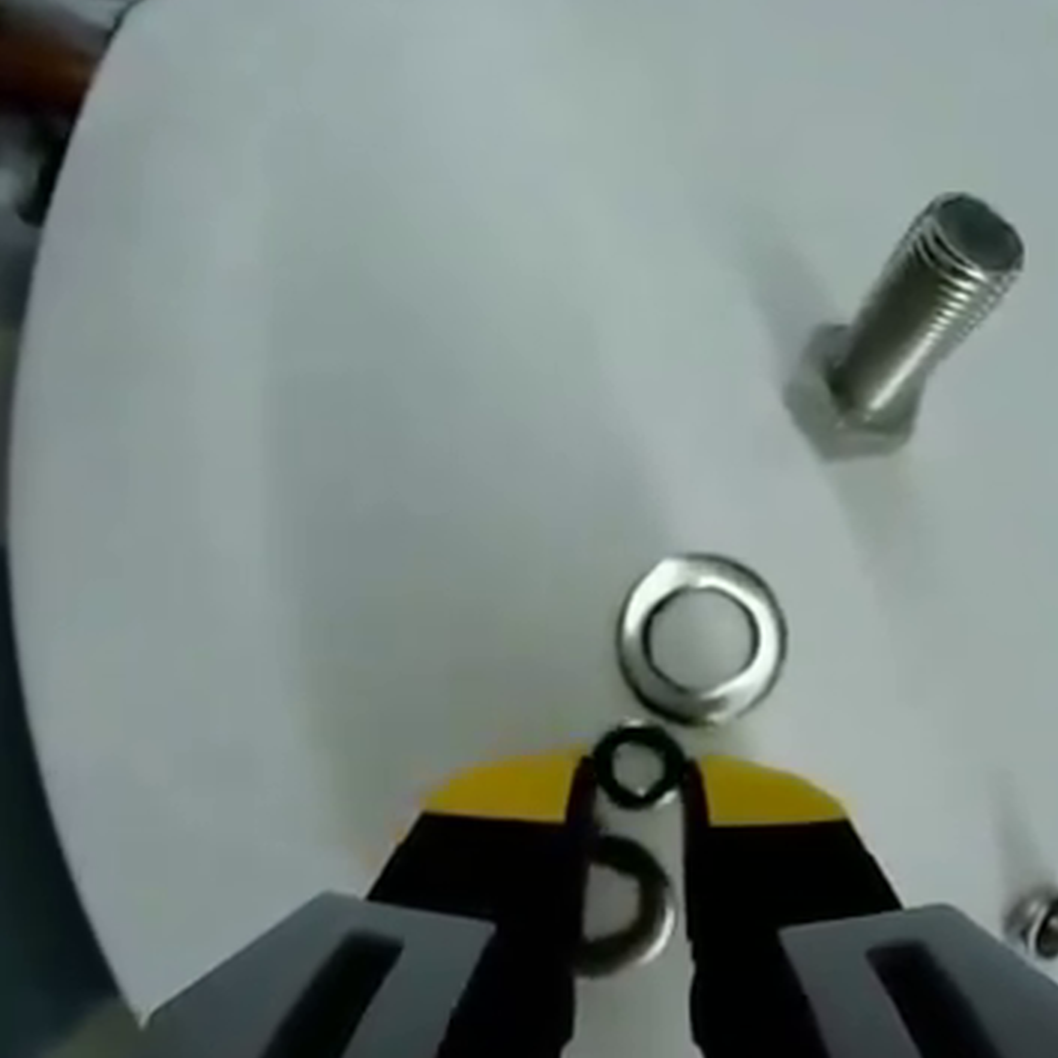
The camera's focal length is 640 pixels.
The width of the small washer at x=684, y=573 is 3.4 centimetres.
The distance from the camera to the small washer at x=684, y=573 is 13.0 centimetres.
